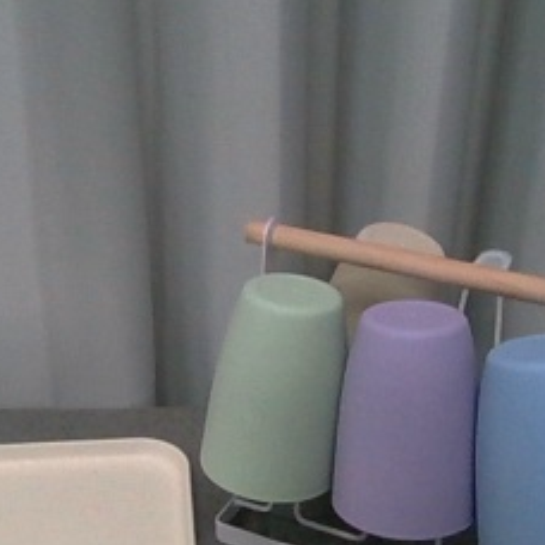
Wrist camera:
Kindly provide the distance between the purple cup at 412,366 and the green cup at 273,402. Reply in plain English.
approx 2.9 in
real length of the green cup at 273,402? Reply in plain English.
It's about 4.8 in long.
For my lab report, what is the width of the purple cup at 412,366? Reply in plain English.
Approximately 2.5 in.
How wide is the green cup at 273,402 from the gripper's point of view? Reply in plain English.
About 2.6 in, judging by the image.
